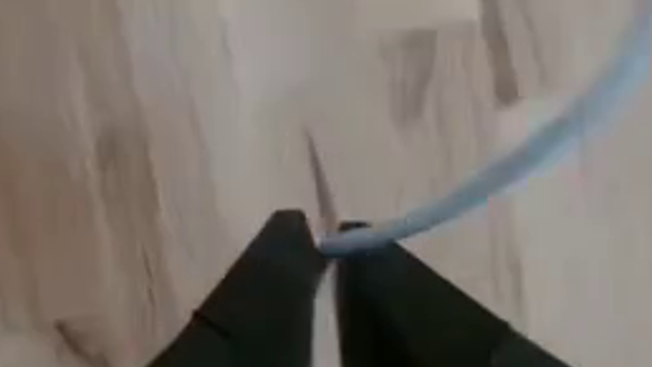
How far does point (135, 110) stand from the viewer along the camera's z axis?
0.226m

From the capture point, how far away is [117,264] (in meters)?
0.228

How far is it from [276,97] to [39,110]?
0.229 feet

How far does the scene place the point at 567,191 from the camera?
0.299m

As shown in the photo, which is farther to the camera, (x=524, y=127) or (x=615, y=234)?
(x=615, y=234)

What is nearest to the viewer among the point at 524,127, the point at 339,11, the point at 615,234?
the point at 339,11

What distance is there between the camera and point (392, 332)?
79 mm

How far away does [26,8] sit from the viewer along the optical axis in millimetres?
210

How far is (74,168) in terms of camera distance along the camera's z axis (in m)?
0.220

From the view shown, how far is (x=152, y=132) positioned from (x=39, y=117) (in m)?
0.032

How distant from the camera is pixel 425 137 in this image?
27.0cm

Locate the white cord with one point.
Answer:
(625,54)

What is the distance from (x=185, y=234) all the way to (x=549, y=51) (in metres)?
0.142

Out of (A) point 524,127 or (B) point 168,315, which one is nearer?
(B) point 168,315

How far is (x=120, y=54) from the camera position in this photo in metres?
0.222

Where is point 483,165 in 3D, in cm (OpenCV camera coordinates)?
(5.2, -0.7, 28.1)

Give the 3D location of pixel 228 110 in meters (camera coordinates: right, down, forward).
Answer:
(-0.029, -0.022, 0.239)

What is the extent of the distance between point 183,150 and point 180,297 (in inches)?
1.67
